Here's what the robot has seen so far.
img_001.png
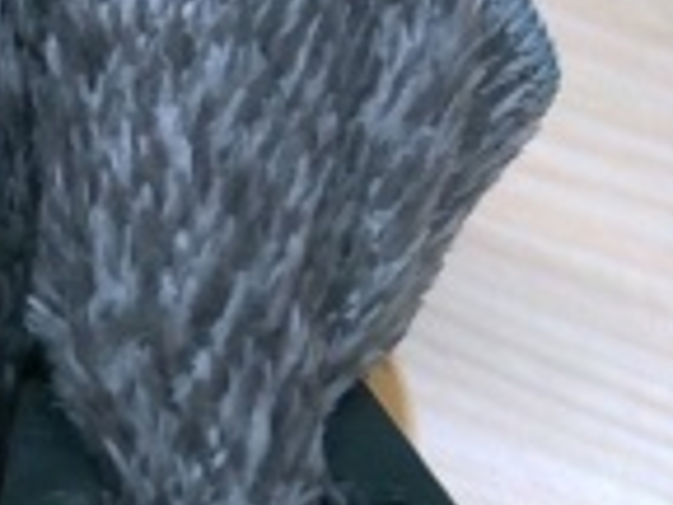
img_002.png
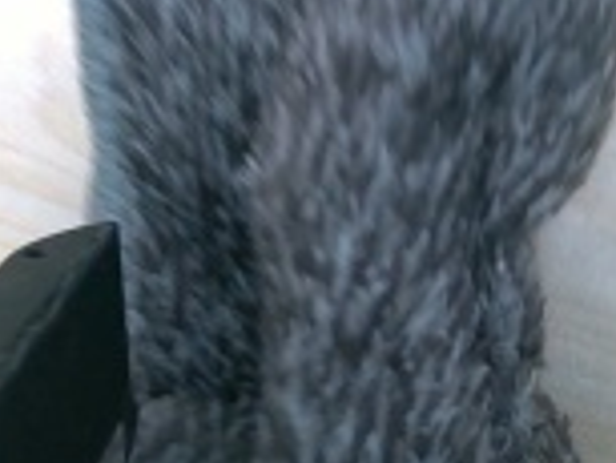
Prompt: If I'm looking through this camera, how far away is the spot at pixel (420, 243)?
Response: approximately 7.6 centimeters

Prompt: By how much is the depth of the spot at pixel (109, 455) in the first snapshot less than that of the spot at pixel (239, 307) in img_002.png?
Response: 3.1 centimeters

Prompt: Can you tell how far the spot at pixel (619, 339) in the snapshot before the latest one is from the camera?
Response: approximately 23.7 centimeters

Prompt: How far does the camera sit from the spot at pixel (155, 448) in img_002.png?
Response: approximately 10.3 centimeters

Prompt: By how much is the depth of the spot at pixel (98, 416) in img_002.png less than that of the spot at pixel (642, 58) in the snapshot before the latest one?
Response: 19.8 centimeters

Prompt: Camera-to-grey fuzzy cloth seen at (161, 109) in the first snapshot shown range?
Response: approximately 7.8 centimeters

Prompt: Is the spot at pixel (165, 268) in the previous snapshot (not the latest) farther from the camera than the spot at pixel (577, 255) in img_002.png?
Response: no

